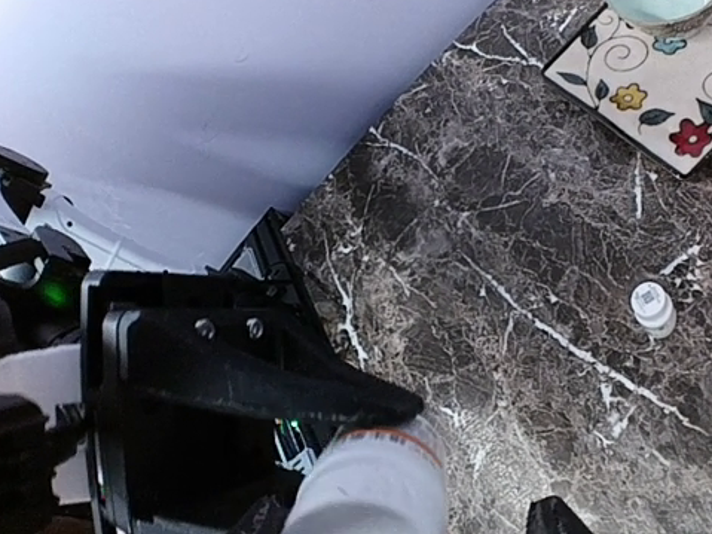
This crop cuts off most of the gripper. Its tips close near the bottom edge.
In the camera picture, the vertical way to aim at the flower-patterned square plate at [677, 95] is up.
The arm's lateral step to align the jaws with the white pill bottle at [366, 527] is 0.7 cm left.
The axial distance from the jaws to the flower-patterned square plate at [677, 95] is 36.6 cm.
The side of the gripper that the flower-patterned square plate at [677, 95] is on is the right.
